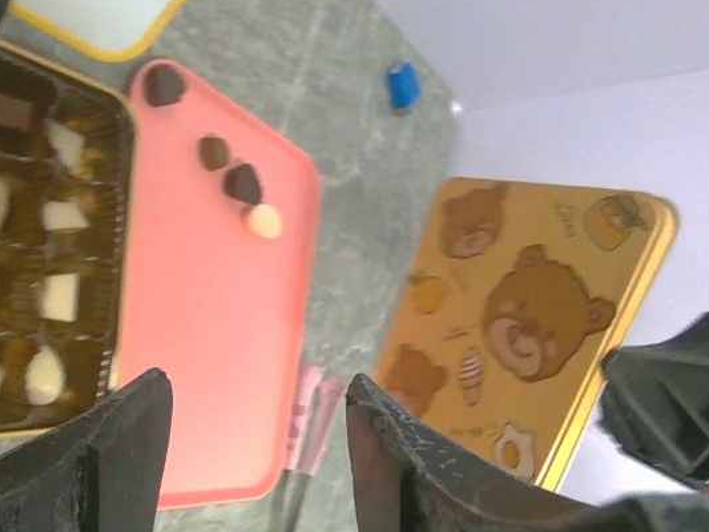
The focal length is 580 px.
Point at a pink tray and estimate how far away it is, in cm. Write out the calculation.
Position in the image: (217, 282)
Edges: (209, 502), (227, 98)
Apparent size = sqrt((227 - 209)^2 + (502 - 98)^2) = 404 px
Physical size ≈ 31.8 cm
Distance = focal length * physical size / apparent size = 580 * 31.8 / 404 = 45.7 cm
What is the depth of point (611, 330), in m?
0.287
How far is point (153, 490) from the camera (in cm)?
11.5
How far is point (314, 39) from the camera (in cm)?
54.7
